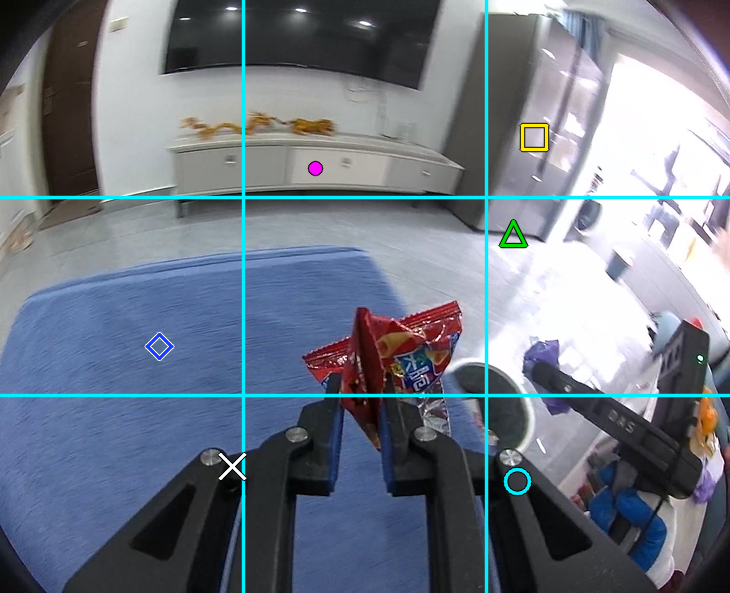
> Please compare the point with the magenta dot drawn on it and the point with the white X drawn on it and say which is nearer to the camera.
point with the white X drawn on it
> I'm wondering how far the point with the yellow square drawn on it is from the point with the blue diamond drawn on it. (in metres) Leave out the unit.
2.07
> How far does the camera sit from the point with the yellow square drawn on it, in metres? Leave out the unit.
1.32
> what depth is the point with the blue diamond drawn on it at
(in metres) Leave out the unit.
0.23
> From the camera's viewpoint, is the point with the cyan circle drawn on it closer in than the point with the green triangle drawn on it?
Yes
